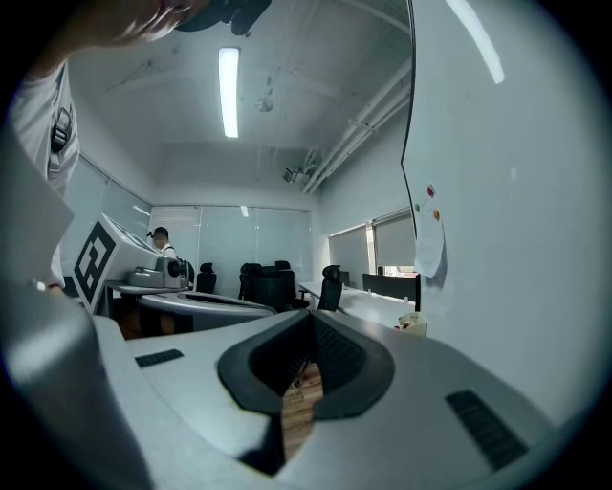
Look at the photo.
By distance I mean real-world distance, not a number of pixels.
The point at (263, 185) lies at a distance from the point at (354, 268) of about 2.41 metres.
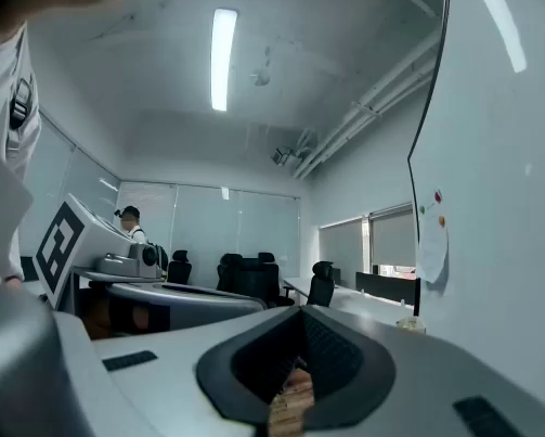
The point at (314, 204) lies at a distance from the point at (299, 107) of about 1.74 metres.
